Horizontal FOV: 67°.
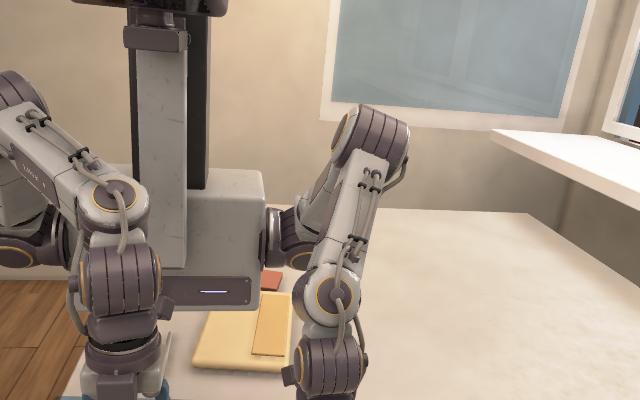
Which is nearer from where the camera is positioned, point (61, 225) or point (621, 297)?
point (61, 225)

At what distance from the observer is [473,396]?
3.217 feet

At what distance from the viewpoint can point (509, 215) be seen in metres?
2.070

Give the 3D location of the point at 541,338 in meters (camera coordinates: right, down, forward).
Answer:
(0.550, 0.344, 1.203)

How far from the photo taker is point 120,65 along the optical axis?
2.278 metres

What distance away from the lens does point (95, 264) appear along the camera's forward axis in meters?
0.418

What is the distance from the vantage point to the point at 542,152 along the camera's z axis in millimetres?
2039

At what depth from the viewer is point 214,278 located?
78.3 cm

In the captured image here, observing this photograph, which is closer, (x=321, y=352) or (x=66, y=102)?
(x=321, y=352)

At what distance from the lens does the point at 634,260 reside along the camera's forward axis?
7.859 ft

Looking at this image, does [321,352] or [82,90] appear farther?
[82,90]

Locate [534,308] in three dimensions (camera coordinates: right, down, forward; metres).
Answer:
(0.594, 0.300, 1.340)

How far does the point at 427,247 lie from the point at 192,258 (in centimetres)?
106.9

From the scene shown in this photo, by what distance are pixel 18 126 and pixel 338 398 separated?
1.451ft

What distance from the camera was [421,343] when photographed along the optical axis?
113.5cm

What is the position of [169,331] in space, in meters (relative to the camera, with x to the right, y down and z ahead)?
(-0.338, 0.295, 1.088)

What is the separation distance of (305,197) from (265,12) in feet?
5.881

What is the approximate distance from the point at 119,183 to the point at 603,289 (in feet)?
4.956

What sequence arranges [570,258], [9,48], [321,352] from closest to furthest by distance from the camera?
1. [321,352]
2. [570,258]
3. [9,48]

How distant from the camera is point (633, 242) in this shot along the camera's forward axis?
7.891 ft

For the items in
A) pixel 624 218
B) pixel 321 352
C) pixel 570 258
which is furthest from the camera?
pixel 624 218

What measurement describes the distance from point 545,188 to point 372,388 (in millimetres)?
2297

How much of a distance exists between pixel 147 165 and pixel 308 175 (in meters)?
1.957
